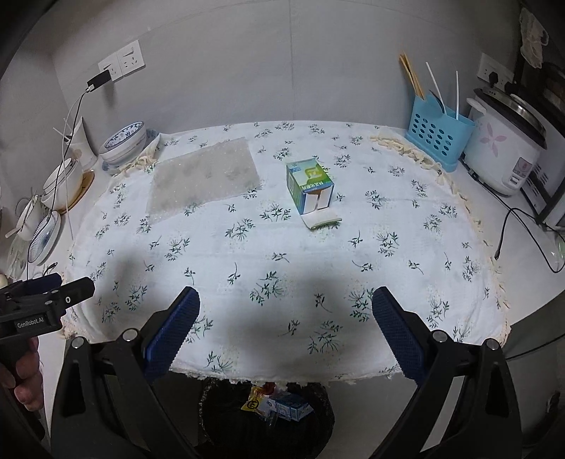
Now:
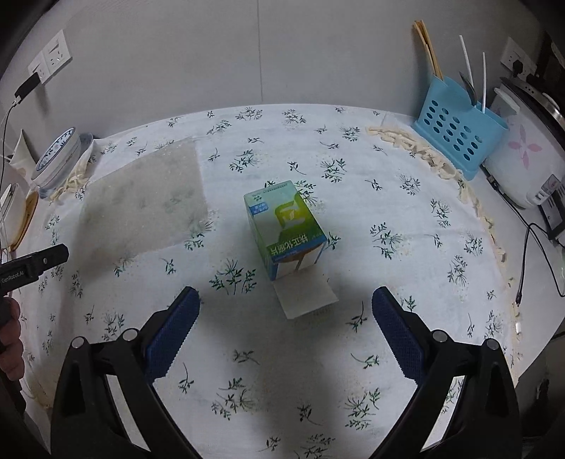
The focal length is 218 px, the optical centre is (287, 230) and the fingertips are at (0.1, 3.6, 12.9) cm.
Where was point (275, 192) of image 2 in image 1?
[304, 163]
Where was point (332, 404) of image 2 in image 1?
[339, 295]
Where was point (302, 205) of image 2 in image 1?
[320, 169]
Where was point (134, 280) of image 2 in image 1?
[202, 217]
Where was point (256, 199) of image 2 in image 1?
[293, 165]
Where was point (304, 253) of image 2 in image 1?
[321, 189]
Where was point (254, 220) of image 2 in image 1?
[292, 175]
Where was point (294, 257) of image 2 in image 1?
[315, 191]
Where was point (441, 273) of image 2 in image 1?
[418, 223]
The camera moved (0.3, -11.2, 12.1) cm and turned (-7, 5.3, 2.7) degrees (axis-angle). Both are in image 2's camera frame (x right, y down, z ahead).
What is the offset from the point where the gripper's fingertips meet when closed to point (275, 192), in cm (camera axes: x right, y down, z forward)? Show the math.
Same point in image 1: (304, 163)
Lens distortion: small
Corrected for the turn = (304, 163) rotated by (7, -5.3, -2.7) degrees = (280, 132)
Shift in y = 132 - 192 = -60 px
Pixels from centre = 132 - 230 = -98 px
Depth = (focal length × move down - pixels from centre × move ahead) / shift = (218 × (-11.2) - (-98) × 12.1) / (-60) = (-2441.6 - (-1185.8)) / (-60) = -1255.8 / (-60) = 20.9 cm
Right of the camera = (x - centre x) × depth / focal length = (275 - 287) × 20.9 / 218 = -1.2 cm
Down from the camera = (y - centre y) × depth / focal length = (192 - 230) × 20.9 / 218 = -3.6 cm
Offset = (right, down, depth) - fingertips = (-1.2, -3.6, 20.9) - (0.1, 3.6, 12.9) = (-1.3, -7.2, 8.0) cm
Between the fingers? no
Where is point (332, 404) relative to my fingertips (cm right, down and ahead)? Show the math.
Same point in image 1: (339, 295)
Lens distortion: too large to triangulate
Estimated depth ≈ 14.8 cm
Right of the camera ≈ 4.0 cm
Down from the camera ≈ 15.8 cm
Offset = (right, down, depth) - fingertips = (4.0, 15.8, 14.8) - (0.1, 3.6, 12.9) = (3.9, 12.2, 1.9) cm
Between the fingers? no
